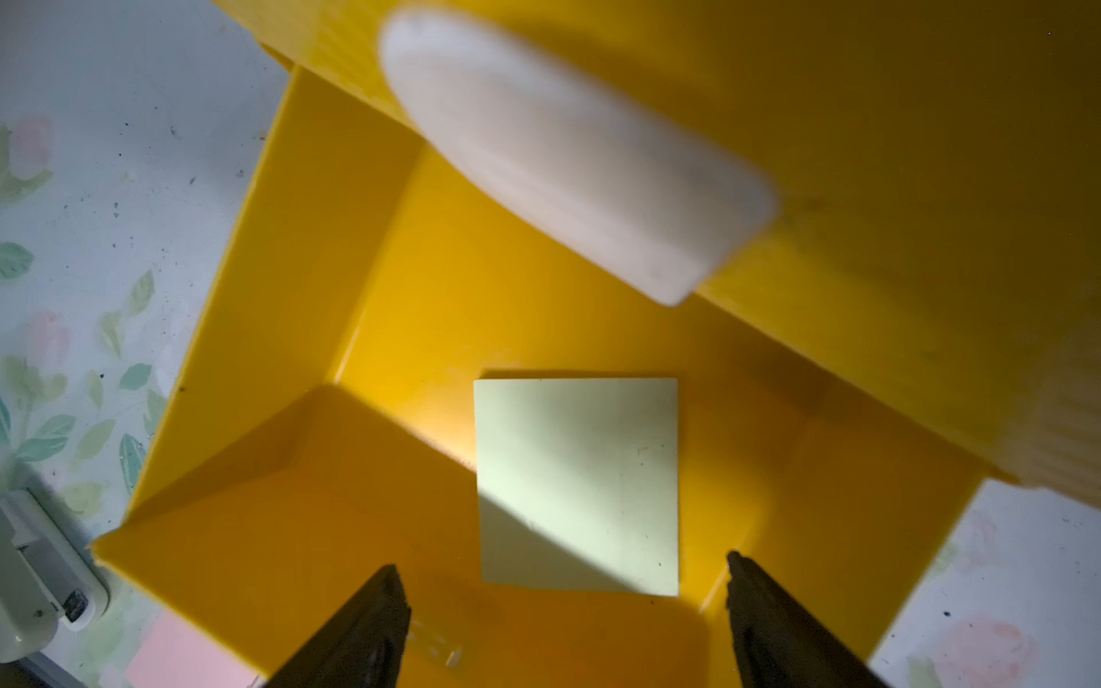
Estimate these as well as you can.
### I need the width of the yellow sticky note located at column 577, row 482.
3.0in.

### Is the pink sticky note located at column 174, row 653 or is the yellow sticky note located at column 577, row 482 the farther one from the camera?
The pink sticky note.

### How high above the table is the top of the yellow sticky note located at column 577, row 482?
3.4in.

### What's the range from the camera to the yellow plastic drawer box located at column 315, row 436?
6.5in.

